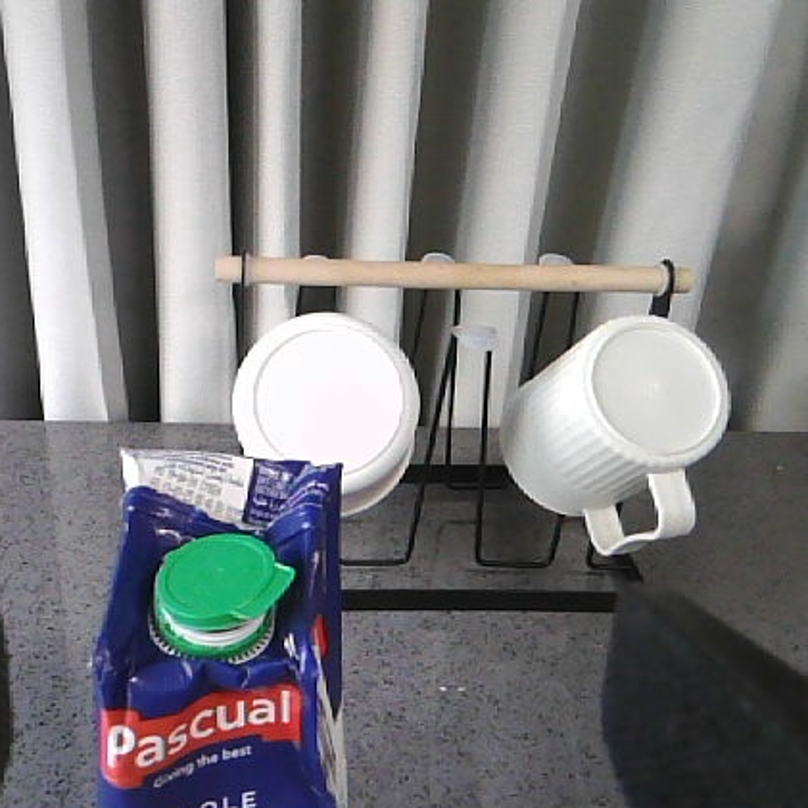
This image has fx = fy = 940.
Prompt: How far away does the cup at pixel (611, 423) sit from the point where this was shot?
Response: 16.7 in

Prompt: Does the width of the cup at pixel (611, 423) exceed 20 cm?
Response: Nope

